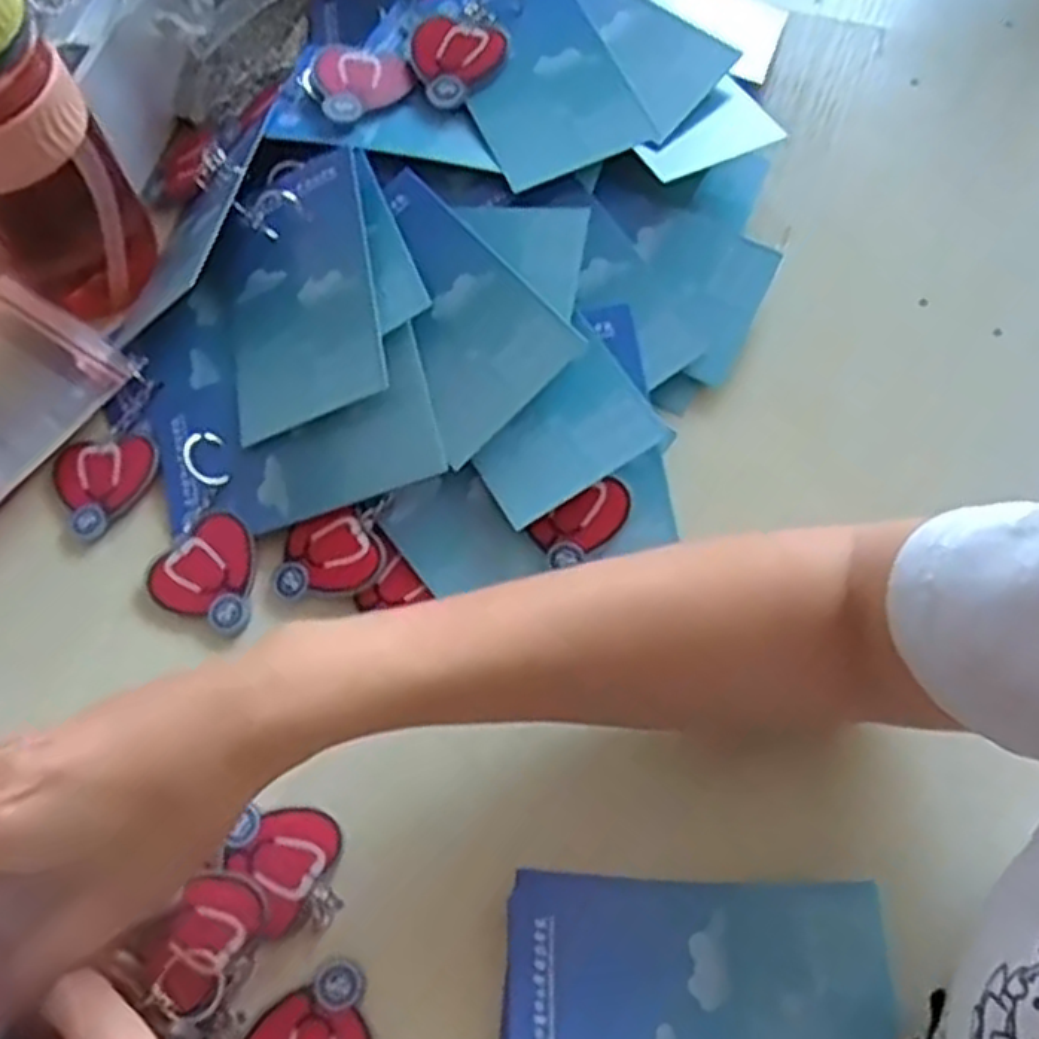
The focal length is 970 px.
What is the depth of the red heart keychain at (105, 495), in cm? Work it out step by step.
Edge pixels: (91, 440), (91, 543)
True size ≈ 5.0 cm
Apparent size = 543 - 440 = 103 px
Depth = focal length * true size / apparent size = 970 * 5.0 / 103 = 47.1 cm
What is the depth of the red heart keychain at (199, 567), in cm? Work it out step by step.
Edge pixels: (225, 513), (226, 638)
True size ≈ 5.6 cm
Apparent size = sqrt((226 - 225)^2 + (638 - 513)^2) = 125 px
Depth = focal length * true size / apparent size = 970 * 5.6 / 125 = 43.5 cm
